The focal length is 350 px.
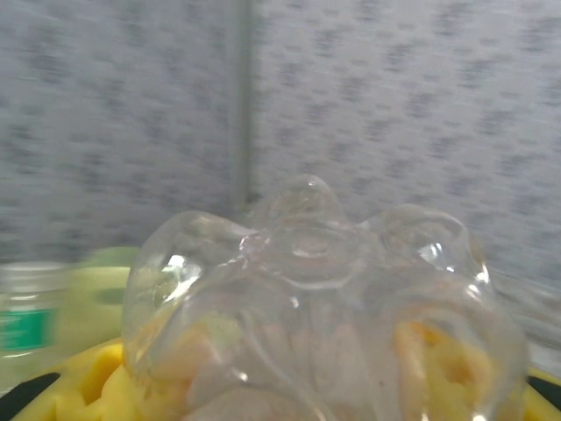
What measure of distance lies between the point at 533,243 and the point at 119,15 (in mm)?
751

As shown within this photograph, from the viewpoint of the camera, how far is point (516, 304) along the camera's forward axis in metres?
0.637

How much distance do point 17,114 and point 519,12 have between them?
58.6 centimetres

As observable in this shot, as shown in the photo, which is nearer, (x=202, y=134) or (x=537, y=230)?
(x=202, y=134)

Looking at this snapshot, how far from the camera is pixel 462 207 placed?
652 mm

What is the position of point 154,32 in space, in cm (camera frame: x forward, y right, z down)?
(41.1, -15.7, -21.6)

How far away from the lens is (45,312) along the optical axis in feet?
0.913

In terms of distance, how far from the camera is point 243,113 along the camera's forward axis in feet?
2.227

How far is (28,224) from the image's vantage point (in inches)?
13.00

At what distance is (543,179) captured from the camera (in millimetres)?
562

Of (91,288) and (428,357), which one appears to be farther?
(91,288)

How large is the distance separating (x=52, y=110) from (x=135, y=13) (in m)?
0.146

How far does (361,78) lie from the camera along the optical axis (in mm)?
574

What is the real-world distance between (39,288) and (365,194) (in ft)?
1.910

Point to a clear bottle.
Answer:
[316,297]

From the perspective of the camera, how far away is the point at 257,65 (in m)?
0.628

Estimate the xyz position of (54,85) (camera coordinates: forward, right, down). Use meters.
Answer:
(0.314, -0.212, -0.116)

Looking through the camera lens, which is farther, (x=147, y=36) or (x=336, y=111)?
(x=336, y=111)
